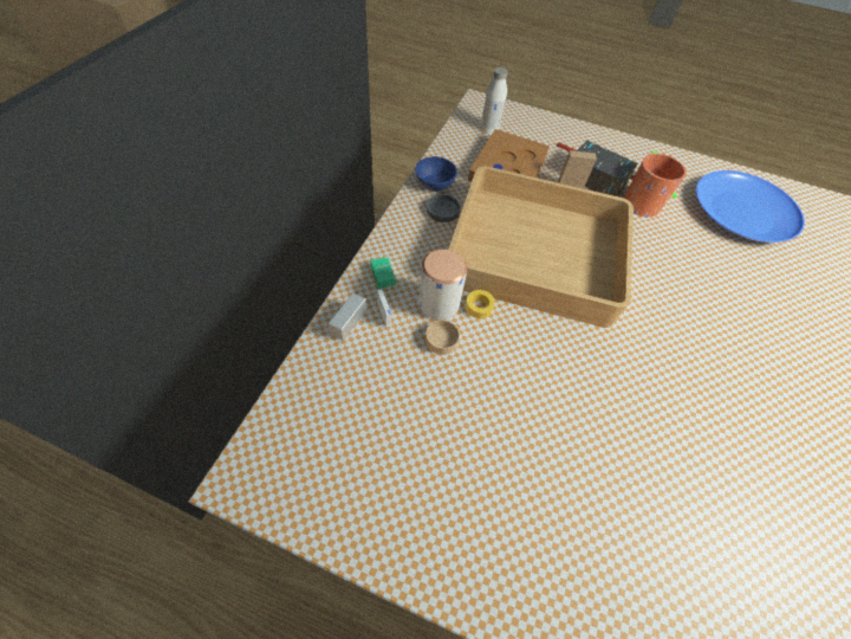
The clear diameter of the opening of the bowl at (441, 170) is 8.7 cm.
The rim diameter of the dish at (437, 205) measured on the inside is 6.6 cm.
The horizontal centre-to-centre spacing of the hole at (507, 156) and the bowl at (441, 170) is 17.7 cm.
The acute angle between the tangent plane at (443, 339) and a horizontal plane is 0 degrees.
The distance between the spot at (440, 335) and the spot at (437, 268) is 12.3 cm.
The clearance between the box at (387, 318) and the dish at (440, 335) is 6.4 cm.
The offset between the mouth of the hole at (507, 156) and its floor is 0.6 cm.
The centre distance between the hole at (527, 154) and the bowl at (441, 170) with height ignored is 22.6 cm.
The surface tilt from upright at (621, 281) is 1 degree.
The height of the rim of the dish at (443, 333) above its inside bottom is 1.7 cm.
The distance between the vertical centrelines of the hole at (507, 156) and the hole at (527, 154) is 5.0 cm.
